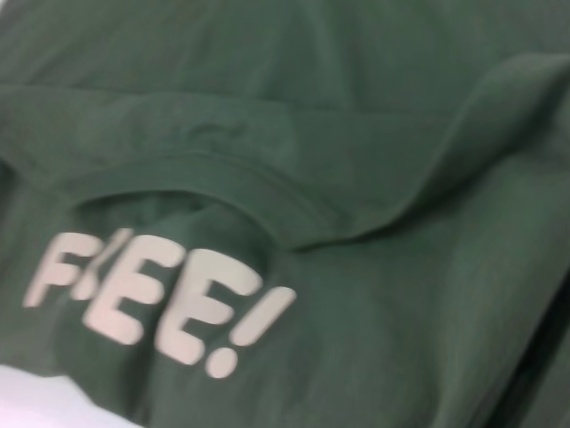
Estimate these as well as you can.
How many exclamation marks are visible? Just one.
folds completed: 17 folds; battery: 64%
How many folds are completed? 17 folds
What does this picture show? A slightly blurry close-up of a rumpled dark green garment with pale lettering on it, lying on a white surface.
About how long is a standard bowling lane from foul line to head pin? It is about 18.3 metres, or 60 feet, long.
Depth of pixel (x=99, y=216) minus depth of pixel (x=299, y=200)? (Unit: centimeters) 5.5 cm.
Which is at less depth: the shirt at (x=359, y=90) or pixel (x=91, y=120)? The shirt at (x=359, y=90).
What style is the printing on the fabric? It is printed in chunky, rounded, pale capital letters.
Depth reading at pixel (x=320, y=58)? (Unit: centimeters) 34.6 cm.
